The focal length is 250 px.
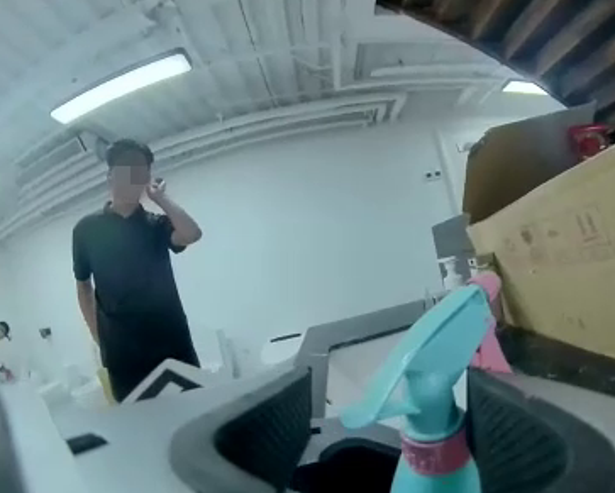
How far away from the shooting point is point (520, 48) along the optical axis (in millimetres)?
1048

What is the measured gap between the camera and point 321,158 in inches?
104.77

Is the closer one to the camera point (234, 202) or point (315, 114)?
point (315, 114)

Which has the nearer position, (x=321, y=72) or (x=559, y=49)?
(x=559, y=49)

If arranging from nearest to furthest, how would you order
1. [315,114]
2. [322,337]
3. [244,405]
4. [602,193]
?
[244,405] → [602,193] → [322,337] → [315,114]

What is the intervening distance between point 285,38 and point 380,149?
1.430m

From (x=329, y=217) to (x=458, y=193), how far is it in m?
1.439

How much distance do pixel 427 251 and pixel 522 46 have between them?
2.037 m

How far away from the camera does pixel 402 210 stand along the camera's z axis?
8.301ft

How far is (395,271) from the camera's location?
251.3 centimetres

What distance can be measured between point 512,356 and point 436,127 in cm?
290.6

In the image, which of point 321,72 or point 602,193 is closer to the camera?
point 602,193

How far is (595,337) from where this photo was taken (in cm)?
19.7

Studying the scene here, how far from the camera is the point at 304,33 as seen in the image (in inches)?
68.40

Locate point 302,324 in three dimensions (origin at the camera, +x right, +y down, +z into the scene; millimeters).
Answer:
(-70, 789, 2603)

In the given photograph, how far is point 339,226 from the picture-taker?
2.605m

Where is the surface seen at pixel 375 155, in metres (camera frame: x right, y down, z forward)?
(0.691, -0.993, 2.595)

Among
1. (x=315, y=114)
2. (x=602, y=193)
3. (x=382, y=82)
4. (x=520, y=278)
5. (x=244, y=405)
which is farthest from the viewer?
(x=315, y=114)

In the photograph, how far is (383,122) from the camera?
2.599 metres

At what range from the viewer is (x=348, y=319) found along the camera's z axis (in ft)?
3.086

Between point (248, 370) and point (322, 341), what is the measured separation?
225.2 cm

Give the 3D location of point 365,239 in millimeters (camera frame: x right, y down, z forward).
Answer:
(578, -70, 2567)

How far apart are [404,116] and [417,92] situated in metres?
0.385
